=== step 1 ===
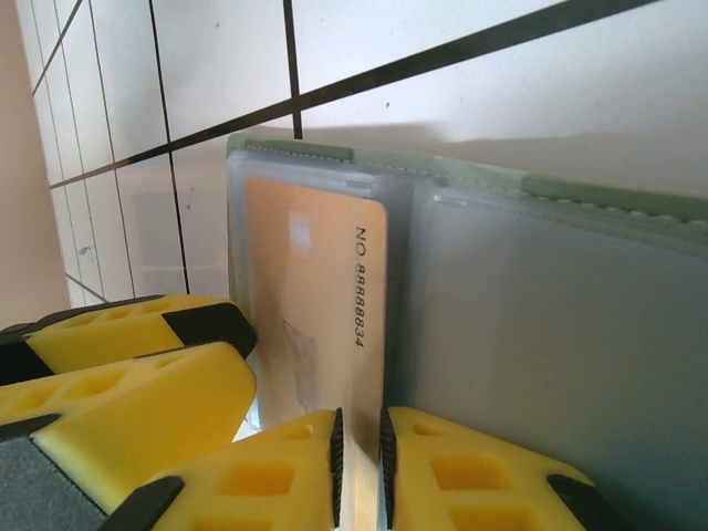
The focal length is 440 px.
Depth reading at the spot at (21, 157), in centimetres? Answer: 50.5
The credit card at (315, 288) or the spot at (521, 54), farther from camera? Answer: credit card at (315, 288)
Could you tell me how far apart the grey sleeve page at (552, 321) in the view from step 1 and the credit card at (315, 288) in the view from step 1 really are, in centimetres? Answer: 5.7
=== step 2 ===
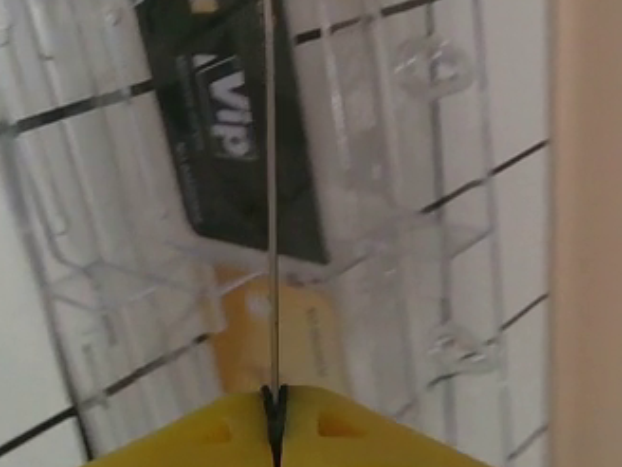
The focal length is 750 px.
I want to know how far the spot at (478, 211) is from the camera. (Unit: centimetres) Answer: 39.8
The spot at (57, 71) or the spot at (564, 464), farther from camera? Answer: spot at (564, 464)
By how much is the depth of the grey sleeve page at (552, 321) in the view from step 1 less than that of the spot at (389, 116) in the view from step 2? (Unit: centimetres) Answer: 26.4
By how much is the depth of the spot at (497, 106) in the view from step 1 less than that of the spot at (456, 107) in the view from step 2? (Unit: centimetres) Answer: 28.8
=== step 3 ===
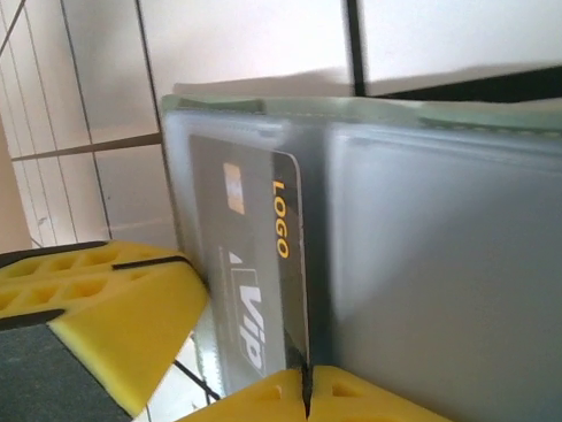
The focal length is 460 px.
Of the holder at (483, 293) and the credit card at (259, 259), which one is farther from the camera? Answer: credit card
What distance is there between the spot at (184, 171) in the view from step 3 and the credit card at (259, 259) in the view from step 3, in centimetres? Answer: 4.5
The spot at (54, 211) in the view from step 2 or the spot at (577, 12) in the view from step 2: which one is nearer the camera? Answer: spot at (54, 211) in the view from step 2
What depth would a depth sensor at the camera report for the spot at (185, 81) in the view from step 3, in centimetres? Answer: 14.0
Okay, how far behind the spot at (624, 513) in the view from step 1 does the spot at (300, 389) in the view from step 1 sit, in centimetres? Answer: 5.9
